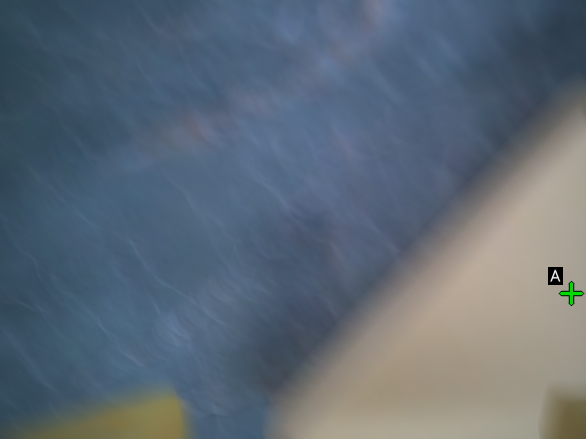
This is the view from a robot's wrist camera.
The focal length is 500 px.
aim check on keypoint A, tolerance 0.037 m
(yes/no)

No

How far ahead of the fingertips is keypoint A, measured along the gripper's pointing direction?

About 0.040 m

